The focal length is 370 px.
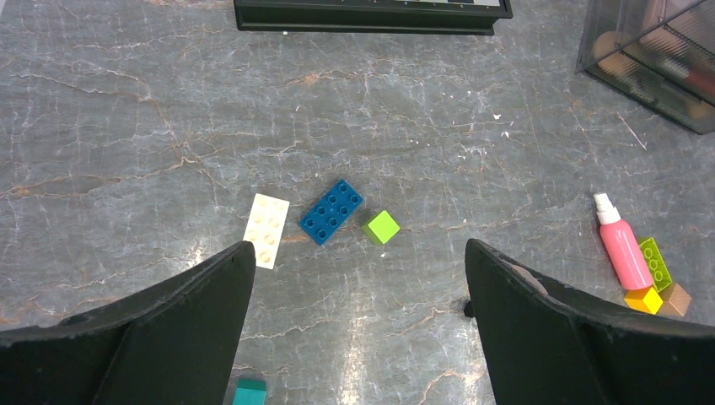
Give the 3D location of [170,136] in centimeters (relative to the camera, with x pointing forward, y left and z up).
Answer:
(33.4, 17.8, 6.2)

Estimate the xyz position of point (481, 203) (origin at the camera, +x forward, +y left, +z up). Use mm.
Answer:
(423, -138, 0)

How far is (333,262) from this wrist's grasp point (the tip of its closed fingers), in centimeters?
21.8

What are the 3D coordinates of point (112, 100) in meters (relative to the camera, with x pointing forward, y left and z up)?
(0.324, 0.225, 0.092)

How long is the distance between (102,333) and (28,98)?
0.36 m

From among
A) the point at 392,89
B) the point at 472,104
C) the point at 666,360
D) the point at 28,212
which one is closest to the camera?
the point at 666,360

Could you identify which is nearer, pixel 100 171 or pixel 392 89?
pixel 100 171

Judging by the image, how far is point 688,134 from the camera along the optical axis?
0.55m

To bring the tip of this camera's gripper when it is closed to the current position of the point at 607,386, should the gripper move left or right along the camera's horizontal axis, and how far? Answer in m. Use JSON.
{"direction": "right", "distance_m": 0.045}

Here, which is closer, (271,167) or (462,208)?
(271,167)

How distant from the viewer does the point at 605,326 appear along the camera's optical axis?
0.07 meters

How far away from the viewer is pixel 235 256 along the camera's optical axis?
0.12 meters

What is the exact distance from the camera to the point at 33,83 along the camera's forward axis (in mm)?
308

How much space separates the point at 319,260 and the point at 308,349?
8.4cm

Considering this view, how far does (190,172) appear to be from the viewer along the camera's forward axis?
1.098 feet

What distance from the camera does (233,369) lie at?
0.32 m

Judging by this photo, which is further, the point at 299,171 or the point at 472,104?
the point at 472,104

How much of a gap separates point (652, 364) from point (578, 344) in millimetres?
18

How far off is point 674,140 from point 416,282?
47.6cm

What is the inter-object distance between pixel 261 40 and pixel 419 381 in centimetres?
38.5

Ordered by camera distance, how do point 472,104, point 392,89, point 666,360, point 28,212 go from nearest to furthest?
point 666,360 → point 28,212 → point 392,89 → point 472,104

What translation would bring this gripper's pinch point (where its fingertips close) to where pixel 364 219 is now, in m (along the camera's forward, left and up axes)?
(0.228, -0.004, 0.002)

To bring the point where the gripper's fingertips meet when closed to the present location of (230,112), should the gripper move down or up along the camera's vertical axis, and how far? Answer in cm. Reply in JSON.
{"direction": "up", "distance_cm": 10.7}

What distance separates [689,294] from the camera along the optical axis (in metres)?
0.50

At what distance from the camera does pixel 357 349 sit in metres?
0.35

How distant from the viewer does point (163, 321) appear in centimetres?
8.0

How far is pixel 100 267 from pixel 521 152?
18.04 inches
